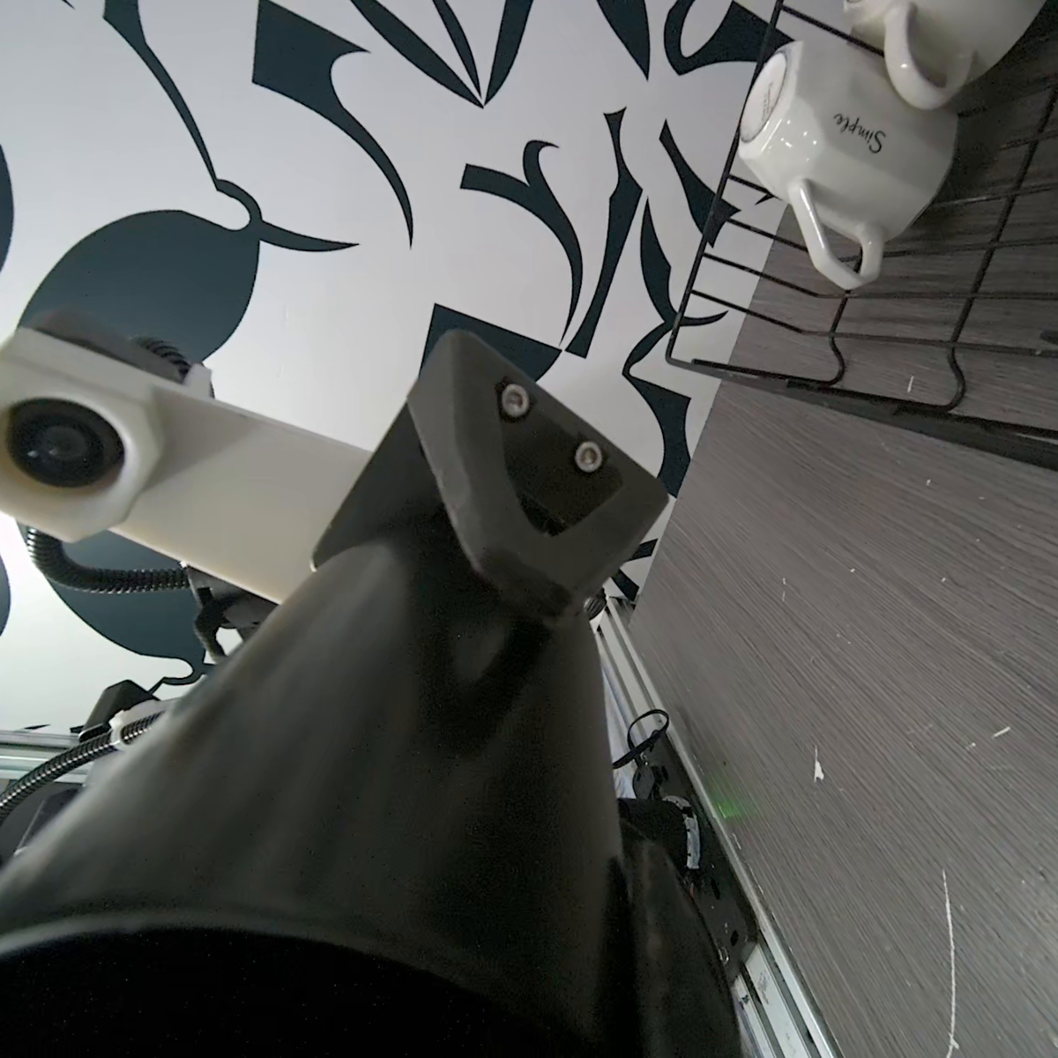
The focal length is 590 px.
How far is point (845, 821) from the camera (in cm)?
36.4
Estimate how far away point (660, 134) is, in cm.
55.3
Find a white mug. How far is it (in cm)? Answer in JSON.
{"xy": [841, 148], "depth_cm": 33.4}
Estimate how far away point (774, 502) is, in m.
0.483
